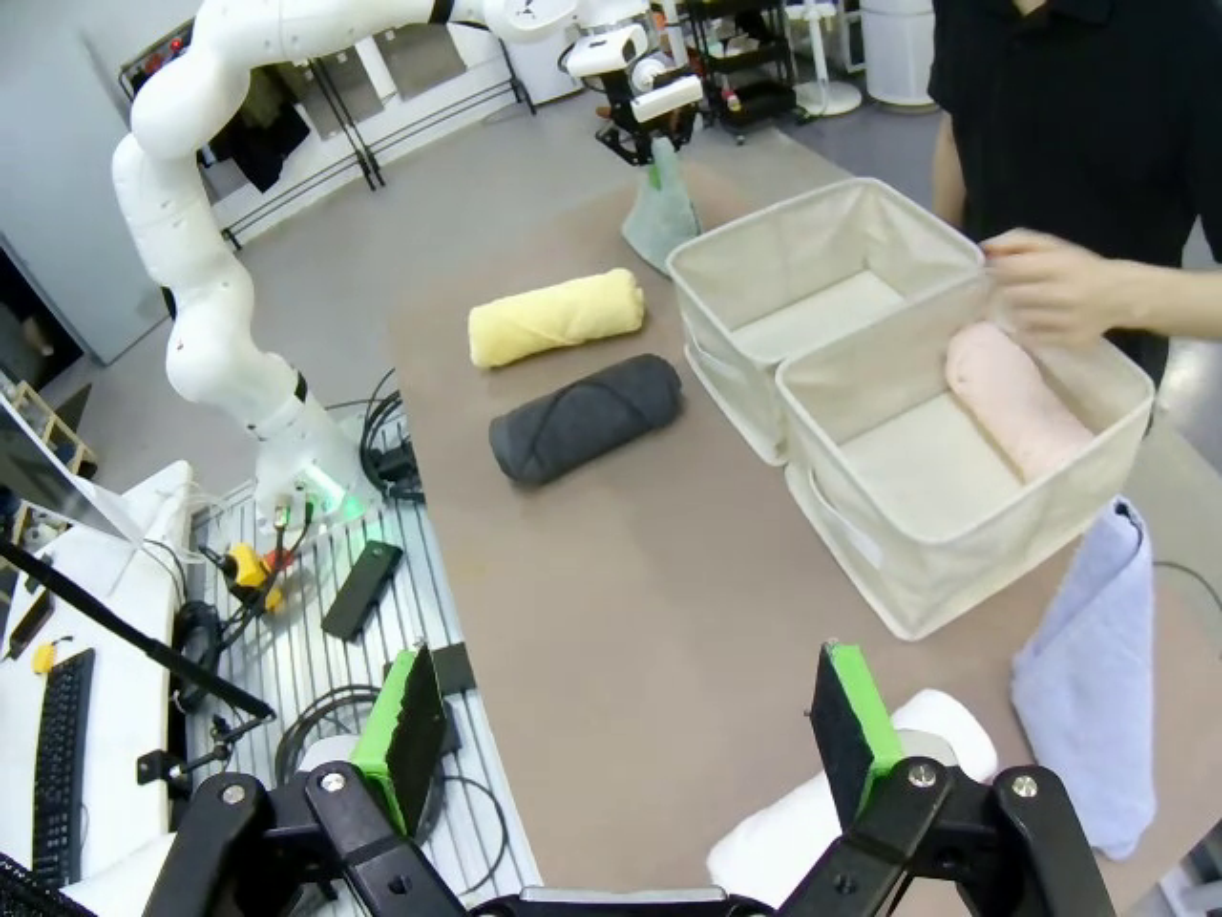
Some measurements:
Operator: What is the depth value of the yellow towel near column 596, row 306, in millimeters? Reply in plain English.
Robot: The distance from the camera to the yellow towel near column 596, row 306 is 830 mm.
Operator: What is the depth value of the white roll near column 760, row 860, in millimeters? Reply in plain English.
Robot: The distance from the camera to the white roll near column 760, row 860 is 401 mm.
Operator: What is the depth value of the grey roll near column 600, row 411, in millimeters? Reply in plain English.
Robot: The distance from the camera to the grey roll near column 600, row 411 is 713 mm.
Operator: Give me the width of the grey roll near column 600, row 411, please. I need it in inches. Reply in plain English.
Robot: The estimated width of the grey roll near column 600, row 411 is 3.2 in.
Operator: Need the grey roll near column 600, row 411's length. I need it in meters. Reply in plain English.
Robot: At full length, the grey roll near column 600, row 411 measures close to 0.208 m.
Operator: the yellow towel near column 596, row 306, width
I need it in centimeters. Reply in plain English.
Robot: The real-world width of the yellow towel near column 596, row 306 is close to 7.6 cm.
